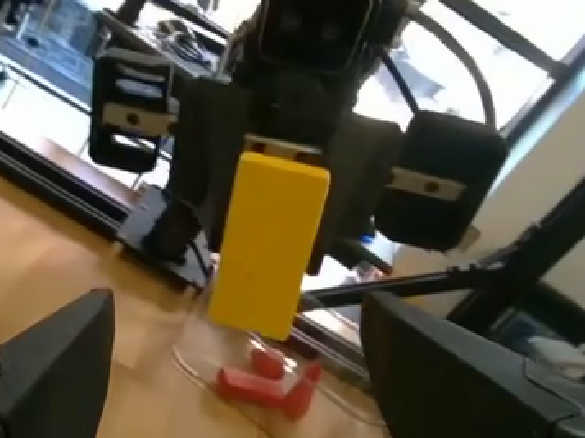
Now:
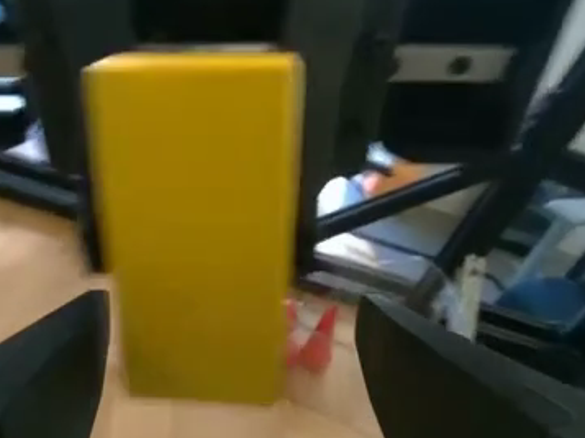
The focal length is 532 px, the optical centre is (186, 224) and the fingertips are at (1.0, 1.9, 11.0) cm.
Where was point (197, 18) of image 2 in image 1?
[281, 127]
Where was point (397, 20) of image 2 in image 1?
[395, 155]
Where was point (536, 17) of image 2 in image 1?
[479, 171]
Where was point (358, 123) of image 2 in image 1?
[360, 207]
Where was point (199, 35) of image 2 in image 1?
[280, 136]
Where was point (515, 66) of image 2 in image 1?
[464, 195]
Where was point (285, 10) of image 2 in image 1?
[331, 136]
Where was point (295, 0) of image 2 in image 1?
[338, 132]
